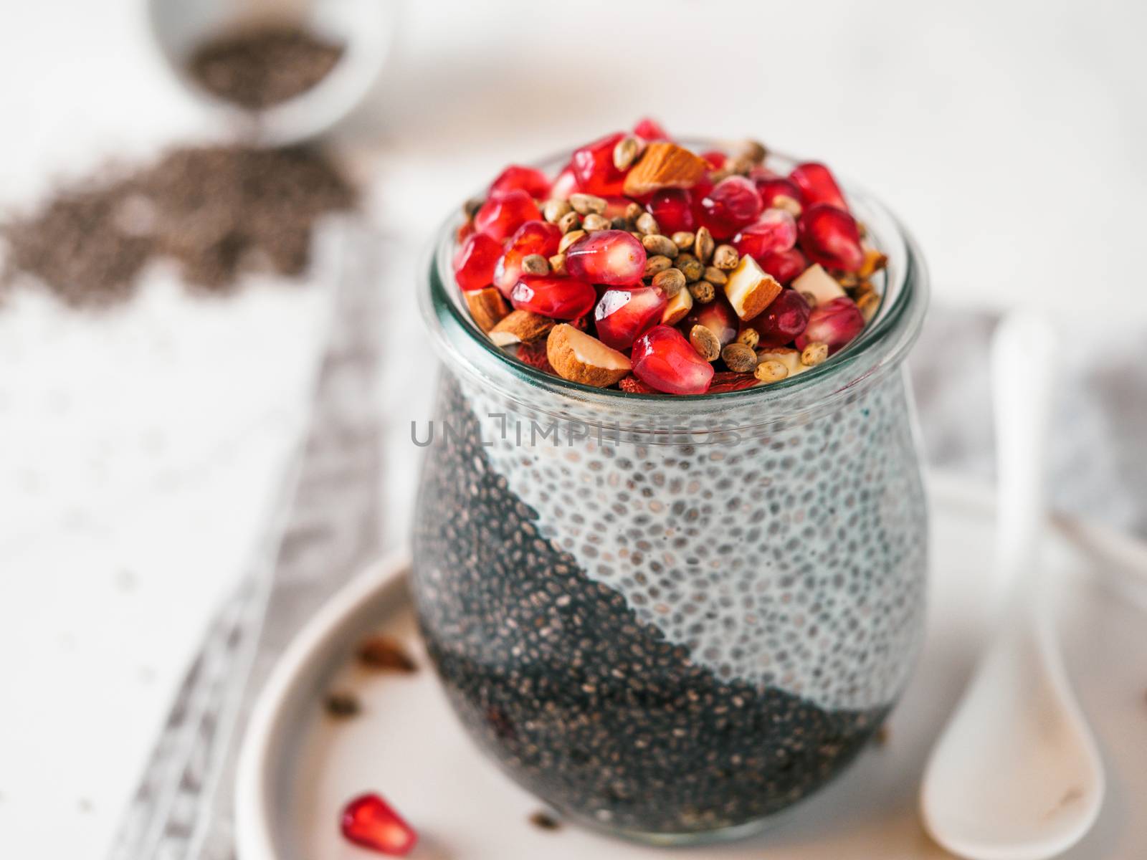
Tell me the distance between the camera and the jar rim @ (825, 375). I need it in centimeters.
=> 23.0 centimetres
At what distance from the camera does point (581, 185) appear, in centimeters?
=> 25.3 centimetres
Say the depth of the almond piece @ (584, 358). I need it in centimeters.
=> 23.0 centimetres
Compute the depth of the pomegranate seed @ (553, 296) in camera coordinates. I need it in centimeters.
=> 23.5 centimetres
